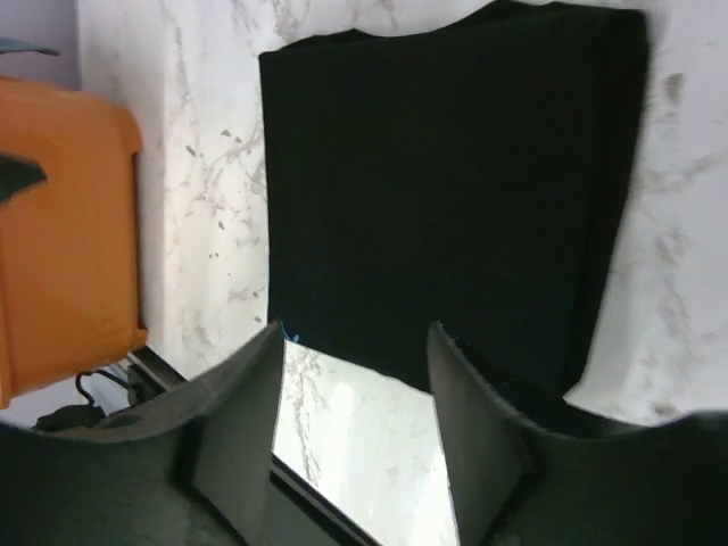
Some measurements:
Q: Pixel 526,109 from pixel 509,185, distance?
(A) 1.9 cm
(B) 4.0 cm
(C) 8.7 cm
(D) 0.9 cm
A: (B)
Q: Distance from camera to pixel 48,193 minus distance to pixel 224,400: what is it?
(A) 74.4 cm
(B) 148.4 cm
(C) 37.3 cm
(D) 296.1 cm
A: (C)
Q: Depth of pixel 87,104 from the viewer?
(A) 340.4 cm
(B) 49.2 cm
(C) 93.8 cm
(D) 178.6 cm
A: (B)
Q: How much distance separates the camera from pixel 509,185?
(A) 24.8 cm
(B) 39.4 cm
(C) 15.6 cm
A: (A)
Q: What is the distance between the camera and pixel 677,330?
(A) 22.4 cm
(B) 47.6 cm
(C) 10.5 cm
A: (A)
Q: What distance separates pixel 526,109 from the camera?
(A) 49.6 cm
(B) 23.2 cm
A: (B)
